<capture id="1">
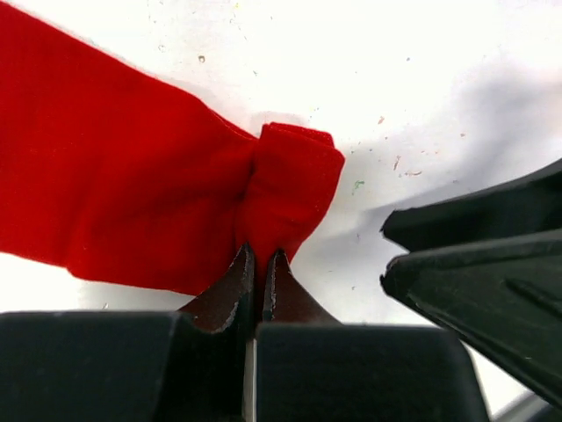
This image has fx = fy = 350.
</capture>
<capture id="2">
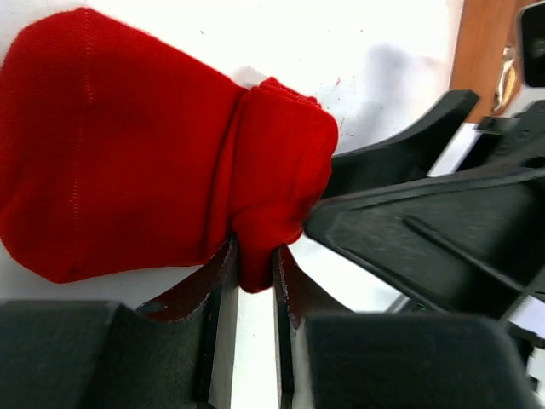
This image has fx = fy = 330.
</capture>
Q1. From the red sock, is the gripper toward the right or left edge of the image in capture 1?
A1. right

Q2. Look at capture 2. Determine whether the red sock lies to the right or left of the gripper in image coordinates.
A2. left

